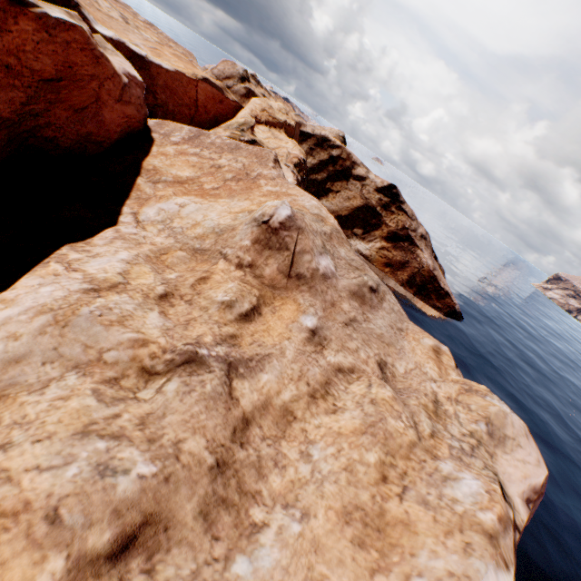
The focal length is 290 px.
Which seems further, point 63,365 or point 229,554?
point 63,365

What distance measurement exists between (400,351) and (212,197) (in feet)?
41.8

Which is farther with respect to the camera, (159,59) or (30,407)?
(159,59)

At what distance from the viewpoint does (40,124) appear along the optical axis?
1377cm

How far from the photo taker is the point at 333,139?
42.7 metres

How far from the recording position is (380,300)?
1410 centimetres

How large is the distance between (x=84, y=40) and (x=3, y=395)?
48.9 feet

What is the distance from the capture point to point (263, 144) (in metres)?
29.8

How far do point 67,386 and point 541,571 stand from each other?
2571 cm

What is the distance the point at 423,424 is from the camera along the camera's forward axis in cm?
954

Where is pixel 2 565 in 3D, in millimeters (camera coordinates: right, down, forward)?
(-4298, 4095, 4332)

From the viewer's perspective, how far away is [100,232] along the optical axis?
12320mm

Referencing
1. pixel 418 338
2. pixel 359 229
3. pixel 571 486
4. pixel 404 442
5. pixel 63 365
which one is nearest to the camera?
pixel 63 365

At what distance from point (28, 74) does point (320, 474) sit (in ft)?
58.2

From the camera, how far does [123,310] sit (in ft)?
30.0

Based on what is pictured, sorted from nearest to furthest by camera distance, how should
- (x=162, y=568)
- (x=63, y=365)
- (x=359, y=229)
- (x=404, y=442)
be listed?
1. (x=162, y=568)
2. (x=63, y=365)
3. (x=404, y=442)
4. (x=359, y=229)

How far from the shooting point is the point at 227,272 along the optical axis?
1204 centimetres

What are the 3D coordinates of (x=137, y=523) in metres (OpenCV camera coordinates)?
(-2.79, 4.25, 5.30)

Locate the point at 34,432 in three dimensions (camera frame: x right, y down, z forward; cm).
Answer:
(-526, 291, 595)

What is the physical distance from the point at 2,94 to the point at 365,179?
38.9 meters

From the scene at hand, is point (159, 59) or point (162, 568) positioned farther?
point (159, 59)

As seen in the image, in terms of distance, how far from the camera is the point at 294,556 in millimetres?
6008

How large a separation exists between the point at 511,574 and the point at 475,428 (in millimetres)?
4090
